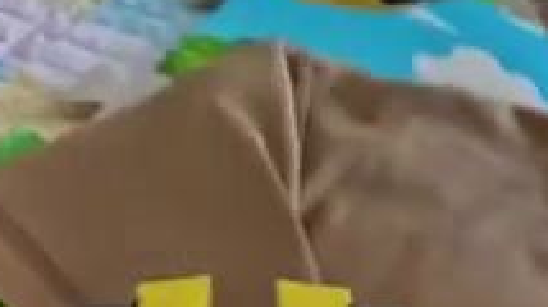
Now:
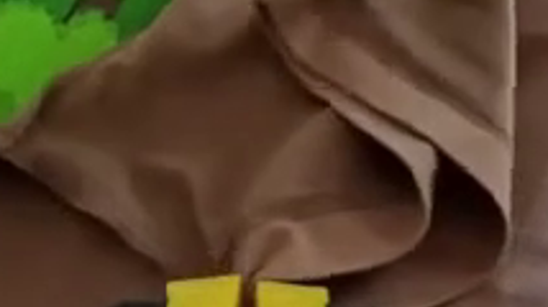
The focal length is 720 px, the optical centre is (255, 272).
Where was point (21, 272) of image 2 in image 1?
out of view
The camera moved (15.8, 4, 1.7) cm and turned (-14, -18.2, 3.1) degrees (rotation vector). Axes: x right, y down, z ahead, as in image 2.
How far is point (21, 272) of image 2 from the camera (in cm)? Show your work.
Match in image 1: out of view, so can't triangulate
Estimated depth: about 32.1 cm
